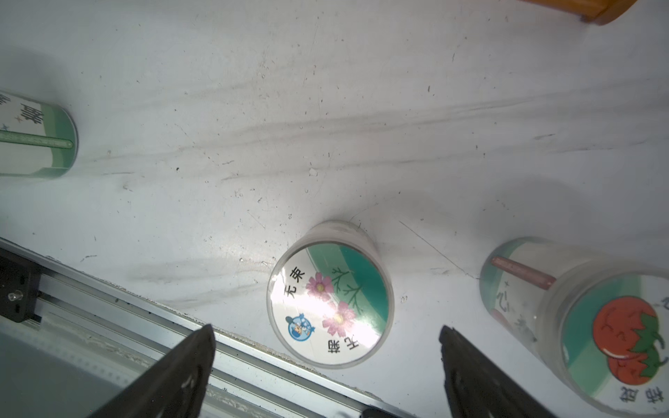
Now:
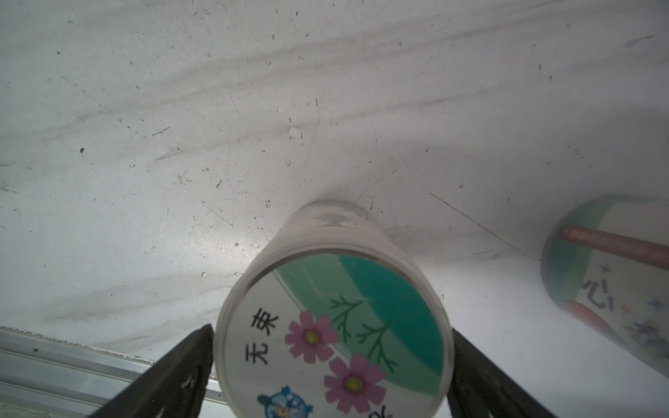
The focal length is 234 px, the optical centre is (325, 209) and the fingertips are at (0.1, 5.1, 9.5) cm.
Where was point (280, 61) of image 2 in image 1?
[308, 127]
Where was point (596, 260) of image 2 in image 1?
[503, 278]
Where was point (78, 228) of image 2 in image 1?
[165, 218]
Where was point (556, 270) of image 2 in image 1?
[486, 286]
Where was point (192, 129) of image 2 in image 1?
[248, 163]
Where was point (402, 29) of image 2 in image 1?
[386, 115]
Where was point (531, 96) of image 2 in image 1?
[471, 165]
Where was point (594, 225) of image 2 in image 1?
[507, 255]
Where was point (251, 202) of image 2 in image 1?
[279, 214]
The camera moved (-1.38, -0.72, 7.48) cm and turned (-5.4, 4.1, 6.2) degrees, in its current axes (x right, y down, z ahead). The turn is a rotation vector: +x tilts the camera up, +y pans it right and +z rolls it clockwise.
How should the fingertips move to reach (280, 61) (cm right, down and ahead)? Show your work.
In image 1: (308, 127)
Lens distortion: small
Corrected for the turn = (308, 127) rotated by (5.4, -4.1, -6.2) degrees = (280, 104)
Disparity in y = 104 − 61 = 43 px
Pixels from centre = 104 − 209 = -105 px
Depth = (focal length × move down − pixels from centre × move ahead) ÷ disparity = (234 × (-0.72) − (-105) × 7.48) ÷ 43 = (-168.48 − (-785.4)) ÷ 43 = 616.92 ÷ 43 = 14.3 cm
Right of the camera ≈ -2.7 cm
Down from the camera ≈ -8.4 cm
From the fingertips = (right, down, depth) − fingertips = (-2.7, -8.4, 14.3) − (0.1, 5.1, 9.5) = (-2.8, -13.5, 4.8) cm
Is that point where the fingertips would close? no
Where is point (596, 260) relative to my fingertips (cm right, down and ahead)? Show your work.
In image 1: (503, 278)
Lens distortion: small
Corrected for the turn = (503, 278) rotated by (5.4, -4.1, -6.2) degrees = (480, 235)
Disparity in x = 480 − 596 = -116 px
Pixels from centre = 480 − 325 = 155 px
Depth = (focal length × move right − pixels from centre × move ahead) ÷ disparity = (234 × (-1.38) − 155 × 7.48) ÷ (-116) = (-322.92 − 1159.4) ÷ (-116) = -1482.32 ÷ (-116) = 12.8 cm
Right of the camera ≈ 14.9 cm
Down from the camera ≈ 2.6 cm
From the fingertips = (right, down, depth) − fingertips = (14.9, 2.6, 12.8) − (0.1, 5.1, 9.5) = (14.8, -2.5, 3.3) cm
Is that point where the fingertips would close? no
